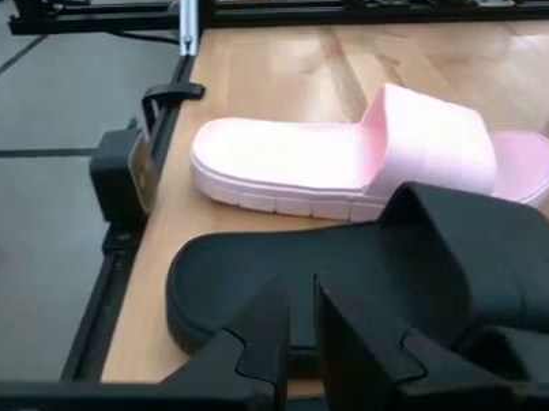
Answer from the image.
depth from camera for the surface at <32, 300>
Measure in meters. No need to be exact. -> 1.31
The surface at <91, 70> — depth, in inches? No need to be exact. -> 109
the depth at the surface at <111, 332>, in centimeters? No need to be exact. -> 23
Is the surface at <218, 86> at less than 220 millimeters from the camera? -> No.
